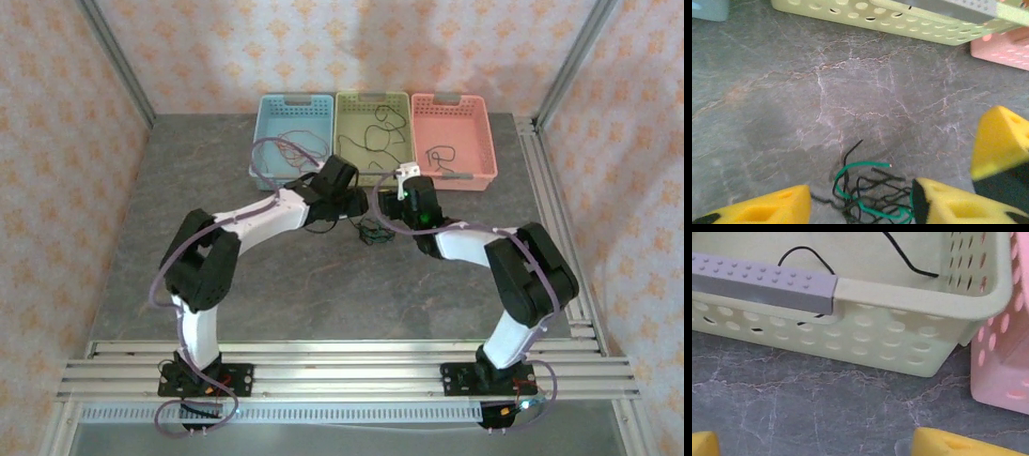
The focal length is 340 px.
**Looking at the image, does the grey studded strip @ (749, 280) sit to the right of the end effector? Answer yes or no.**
no

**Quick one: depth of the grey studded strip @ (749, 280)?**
5.3 inches

